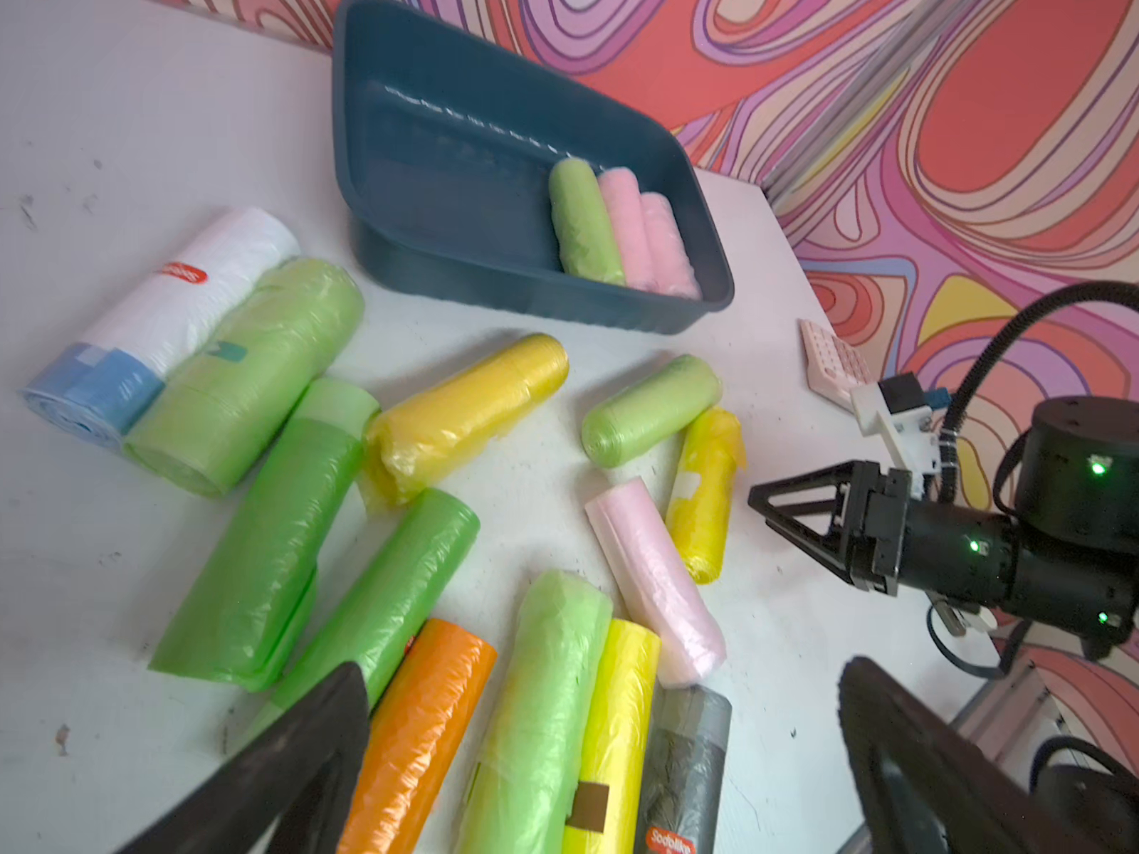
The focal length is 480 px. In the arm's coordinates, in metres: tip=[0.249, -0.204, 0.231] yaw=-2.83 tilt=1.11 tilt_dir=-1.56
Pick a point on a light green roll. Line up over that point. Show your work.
Light green roll: at (659, 404)
Spot straight below the gripper: (400, 719)
Gap right in the image ≈ 0.158 m
Gap up in the image ≈ 0.213 m
Image right, in the arm's axes = (cos(yaw), sin(yaw)) = (cos(-2.83), sin(-2.83)) = (-0.952, -0.307)
Image up, in the arm's axes = (-sin(yaw), cos(yaw)) = (0.307, -0.952)
Move = gap right * image right + gap up * image up = 0.158 * (-0.952, -0.307) + 0.213 * (0.307, -0.952) = (-0.085, -0.251) m
Target = tip + move = (0.249, -0.204) + (-0.085, -0.251) = (0.164, -0.455) m
Length of the move = sqrt((-0.085)^2 + (-0.251)^2) = 0.265 m
Already lined up (within 0.02 m)? 0.265 >= 0.02, so no
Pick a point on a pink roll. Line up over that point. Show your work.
Pink roll: at (659, 591)
Spot straight below the gripper: (400, 719)
Gap right in the image ≈ 0.150 m
Gap up in the image ≈ 0.072 m
Image right, in the arm's axes = (cos(yaw), sin(yaw)) = (cos(-2.83), sin(-2.83)) = (-0.952, -0.307)
Image up, in the arm's axes = (-sin(yaw), cos(yaw)) = (0.307, -0.952)
Move = gap right * image right + gap up * image up = 0.150 * (-0.952, -0.307) + 0.072 * (0.307, -0.952) = (-0.121, -0.115) m
Target = tip + move = (0.249, -0.204) + (-0.121, -0.115) = (0.128, -0.319) m
Length of the move = sqrt((-0.121)^2 + (-0.115)^2) = 0.167 m
Already lined up (within 0.02 m)? 0.167 >= 0.02, so no
